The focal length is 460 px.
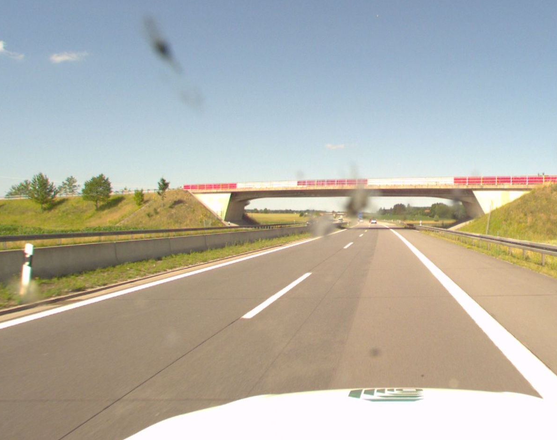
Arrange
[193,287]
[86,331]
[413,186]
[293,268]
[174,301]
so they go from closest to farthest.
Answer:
1. [86,331]
2. [174,301]
3. [193,287]
4. [293,268]
5. [413,186]

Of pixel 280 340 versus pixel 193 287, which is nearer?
pixel 280 340

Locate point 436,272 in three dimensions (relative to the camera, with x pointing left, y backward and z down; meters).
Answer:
(-4.58, -12.52, 1.50)

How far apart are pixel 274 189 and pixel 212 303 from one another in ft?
230

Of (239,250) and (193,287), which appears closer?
(193,287)

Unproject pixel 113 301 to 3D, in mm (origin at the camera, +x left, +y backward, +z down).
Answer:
(3096, -9958, 1578)

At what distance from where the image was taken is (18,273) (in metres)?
11.8

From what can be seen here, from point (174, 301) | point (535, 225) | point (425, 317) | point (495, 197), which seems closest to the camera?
point (425, 317)

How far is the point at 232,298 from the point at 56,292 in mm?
4001

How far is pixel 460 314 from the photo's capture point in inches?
269

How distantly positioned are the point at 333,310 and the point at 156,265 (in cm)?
958

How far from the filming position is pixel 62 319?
27.4 feet

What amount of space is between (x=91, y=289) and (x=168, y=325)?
5330mm

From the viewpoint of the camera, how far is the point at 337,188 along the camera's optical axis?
70097 millimetres

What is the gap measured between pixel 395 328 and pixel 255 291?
4.67 metres

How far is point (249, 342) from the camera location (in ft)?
19.5

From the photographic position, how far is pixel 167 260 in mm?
17186

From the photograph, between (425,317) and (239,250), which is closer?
(425,317)

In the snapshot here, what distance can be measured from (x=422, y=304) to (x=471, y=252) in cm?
1216

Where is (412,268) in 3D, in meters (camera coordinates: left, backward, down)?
(-4.18, -13.59, 1.50)

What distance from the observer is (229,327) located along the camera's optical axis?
22.4 ft

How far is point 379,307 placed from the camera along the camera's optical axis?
768 centimetres

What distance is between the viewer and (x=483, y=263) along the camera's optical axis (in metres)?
14.3
